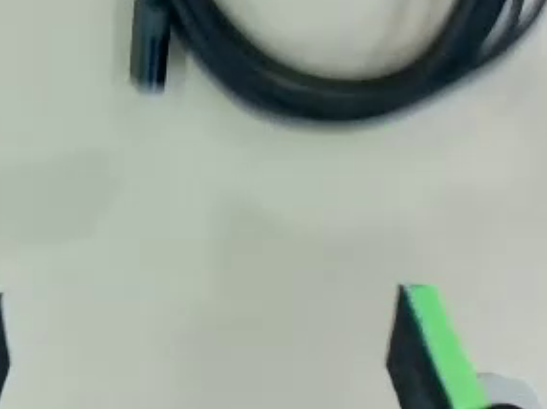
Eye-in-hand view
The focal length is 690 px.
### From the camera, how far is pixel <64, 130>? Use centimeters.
Around 25 cm

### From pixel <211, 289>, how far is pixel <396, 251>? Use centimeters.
Around 8 cm

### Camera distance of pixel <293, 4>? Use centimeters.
Around 23 cm

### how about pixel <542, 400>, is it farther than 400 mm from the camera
No

